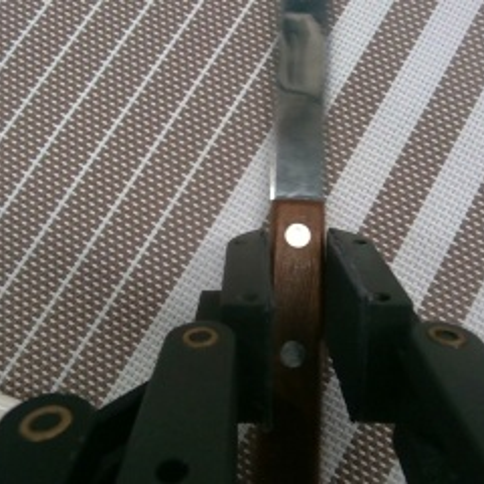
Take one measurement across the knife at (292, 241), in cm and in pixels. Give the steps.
Actual span: about 1.1 cm
Opposite edges: (271, 240), (323, 243)
Apparent span = sqrt((323 - 271)^2 + (243 - 240)^2) = 52 px
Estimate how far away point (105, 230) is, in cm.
11.5
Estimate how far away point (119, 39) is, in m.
0.125
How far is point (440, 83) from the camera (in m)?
0.122
